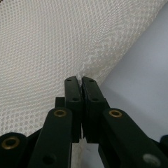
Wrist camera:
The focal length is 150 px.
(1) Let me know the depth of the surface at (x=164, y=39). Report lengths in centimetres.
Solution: Roughly 15.3cm.
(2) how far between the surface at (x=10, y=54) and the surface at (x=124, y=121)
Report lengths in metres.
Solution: My estimate is 0.142m.
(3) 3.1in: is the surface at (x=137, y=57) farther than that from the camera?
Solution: yes
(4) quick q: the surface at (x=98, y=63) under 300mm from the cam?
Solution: yes
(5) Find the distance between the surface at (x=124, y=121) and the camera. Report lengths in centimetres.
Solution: That's 6.8cm.
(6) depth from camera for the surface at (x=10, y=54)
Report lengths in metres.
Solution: 0.159m, roughly.
